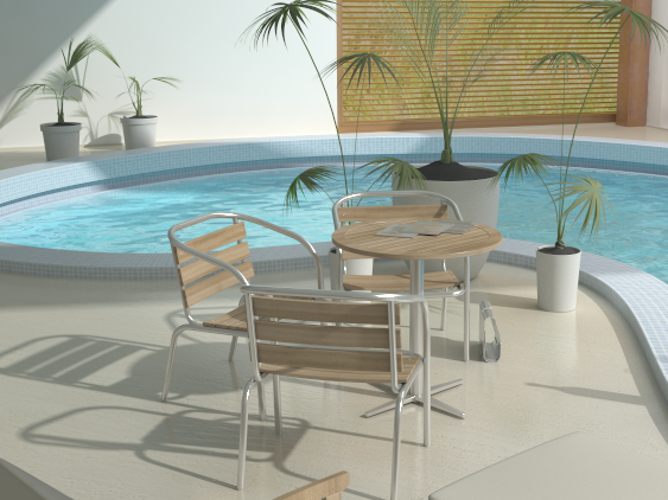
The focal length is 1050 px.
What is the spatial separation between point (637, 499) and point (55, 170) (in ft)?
27.9

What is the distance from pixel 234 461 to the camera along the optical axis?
3.94 metres

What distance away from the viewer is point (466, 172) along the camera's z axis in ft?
20.2

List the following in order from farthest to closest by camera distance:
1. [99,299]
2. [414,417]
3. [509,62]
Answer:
1. [509,62]
2. [99,299]
3. [414,417]

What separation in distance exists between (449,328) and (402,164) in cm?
90

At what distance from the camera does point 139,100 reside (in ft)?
39.0

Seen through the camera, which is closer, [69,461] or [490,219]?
[69,461]

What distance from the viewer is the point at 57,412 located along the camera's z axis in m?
4.44

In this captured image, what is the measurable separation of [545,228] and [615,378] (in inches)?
173

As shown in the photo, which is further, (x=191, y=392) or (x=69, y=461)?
(x=191, y=392)

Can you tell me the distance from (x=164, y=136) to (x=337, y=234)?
8.49 metres

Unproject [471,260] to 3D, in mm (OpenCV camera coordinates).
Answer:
(817, 60, 6204)

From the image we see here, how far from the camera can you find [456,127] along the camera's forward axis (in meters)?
13.7

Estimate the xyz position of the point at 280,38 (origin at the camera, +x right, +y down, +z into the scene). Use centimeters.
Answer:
(-64, -254, 1263)

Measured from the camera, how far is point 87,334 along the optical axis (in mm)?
5448

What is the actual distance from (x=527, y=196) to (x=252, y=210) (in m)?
2.76

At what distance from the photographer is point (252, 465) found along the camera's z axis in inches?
154

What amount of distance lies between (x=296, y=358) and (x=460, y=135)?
9130mm

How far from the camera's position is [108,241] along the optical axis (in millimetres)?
8672

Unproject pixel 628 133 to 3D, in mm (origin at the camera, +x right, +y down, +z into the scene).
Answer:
(3794, -1506, 13278)

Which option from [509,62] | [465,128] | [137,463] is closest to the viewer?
[137,463]

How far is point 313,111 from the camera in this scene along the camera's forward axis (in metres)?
13.0

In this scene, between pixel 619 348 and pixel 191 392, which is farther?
pixel 619 348
